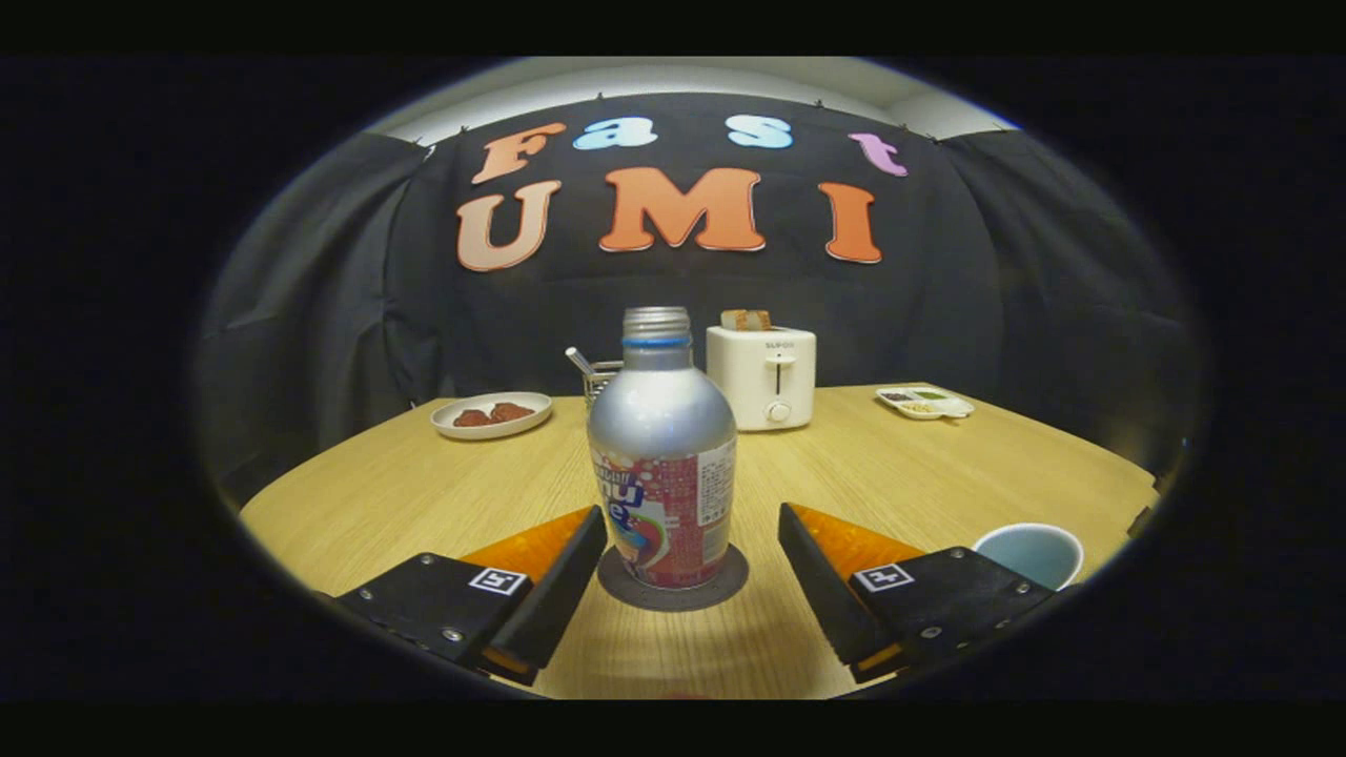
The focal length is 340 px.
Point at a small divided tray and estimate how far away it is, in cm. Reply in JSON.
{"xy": [925, 402], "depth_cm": 49.8}
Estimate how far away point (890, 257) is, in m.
0.69
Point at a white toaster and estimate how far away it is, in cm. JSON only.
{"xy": [761, 375], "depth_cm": 44.2}
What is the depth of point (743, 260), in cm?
71.9
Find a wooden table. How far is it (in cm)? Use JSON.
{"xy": [894, 474], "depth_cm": 31.9}
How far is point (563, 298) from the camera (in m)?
0.75
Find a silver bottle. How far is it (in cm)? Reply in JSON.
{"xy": [661, 452], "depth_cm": 14.0}
